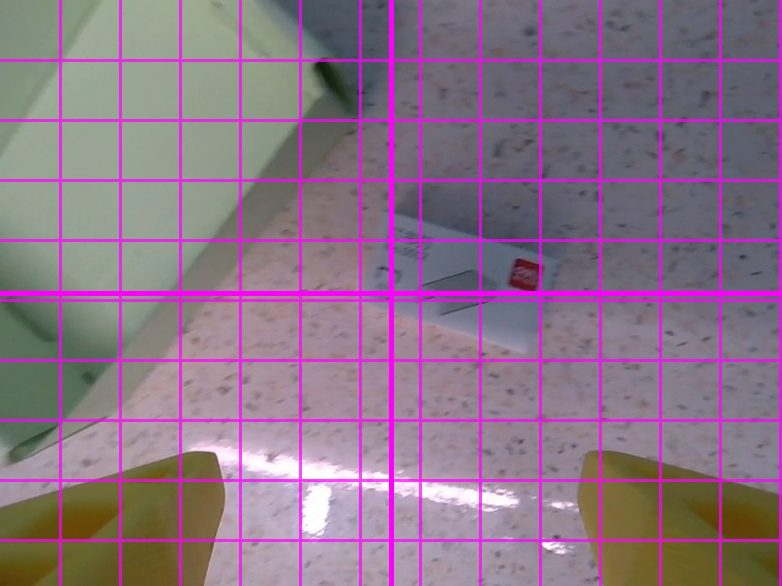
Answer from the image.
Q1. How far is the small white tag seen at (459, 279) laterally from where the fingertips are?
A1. Close to 1.8 cm right.

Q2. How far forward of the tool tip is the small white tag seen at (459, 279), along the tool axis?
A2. Around 6.2 cm to go.

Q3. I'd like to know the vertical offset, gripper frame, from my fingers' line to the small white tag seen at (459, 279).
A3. Nudge it 1.4 cm up.

